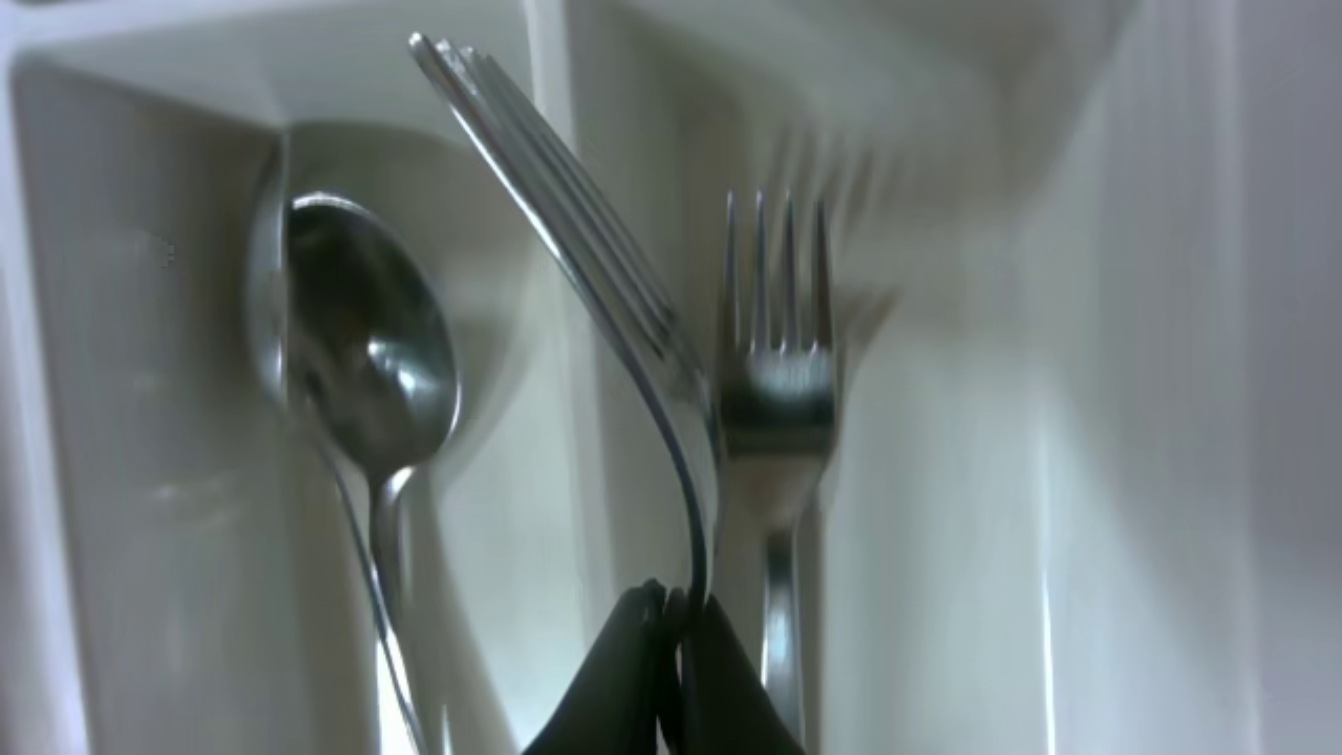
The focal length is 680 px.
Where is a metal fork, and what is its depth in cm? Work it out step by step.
Location: (776, 365)
Edges: (726, 467), (825, 467)
Size in pixels = 825 - 726 = 99 px
Physical size ≈ 2.2 cm
Distance from the camera = focal length · physical size / size in pixels = 680 · 2.2 / 99 = 15.1 cm
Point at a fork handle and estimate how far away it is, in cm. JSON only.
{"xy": [781, 674], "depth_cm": 15.7}
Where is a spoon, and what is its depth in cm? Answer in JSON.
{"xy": [347, 326], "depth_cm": 16.0}
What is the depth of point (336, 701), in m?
0.168
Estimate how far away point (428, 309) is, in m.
0.162
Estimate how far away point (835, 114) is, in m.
0.152
